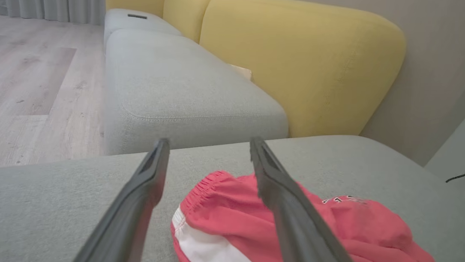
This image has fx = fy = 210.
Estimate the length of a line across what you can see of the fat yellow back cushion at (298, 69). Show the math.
Real span ≈ 47.5 cm
Endpoints: (289, 131), (308, 2)
Span in pixels = sqrt((308 - 289)^2 + (131 - 2)^2) = 130 px
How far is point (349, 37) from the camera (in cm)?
58.6
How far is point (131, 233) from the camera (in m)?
0.063
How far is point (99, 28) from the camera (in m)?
2.759
